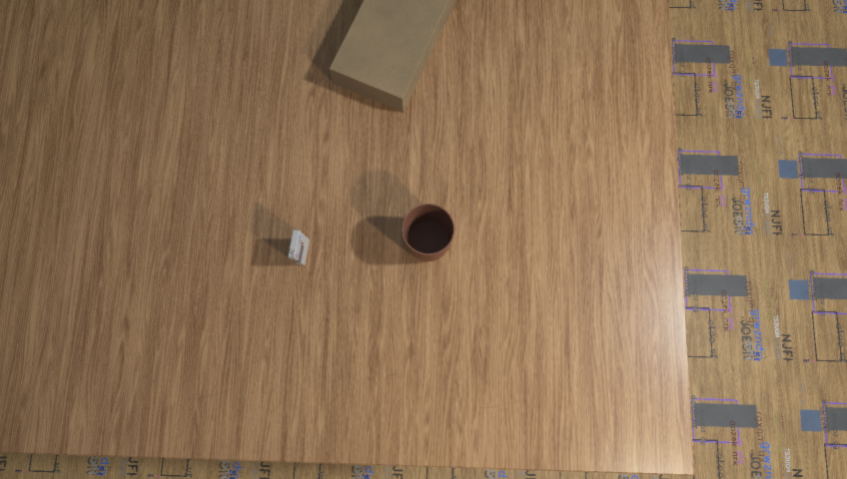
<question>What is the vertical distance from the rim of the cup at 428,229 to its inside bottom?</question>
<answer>8.0cm</answer>
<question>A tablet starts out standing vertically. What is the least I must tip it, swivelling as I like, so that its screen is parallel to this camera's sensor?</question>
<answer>79 deg</answer>
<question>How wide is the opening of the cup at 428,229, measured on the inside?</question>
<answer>6.5cm</answer>
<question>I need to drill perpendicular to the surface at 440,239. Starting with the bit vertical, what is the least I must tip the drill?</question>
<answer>0 deg</answer>
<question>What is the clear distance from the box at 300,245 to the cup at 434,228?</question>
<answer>13.5cm</answer>
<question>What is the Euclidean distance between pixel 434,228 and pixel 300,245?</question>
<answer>19.0cm</answer>
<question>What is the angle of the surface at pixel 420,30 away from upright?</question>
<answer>90 deg</answer>
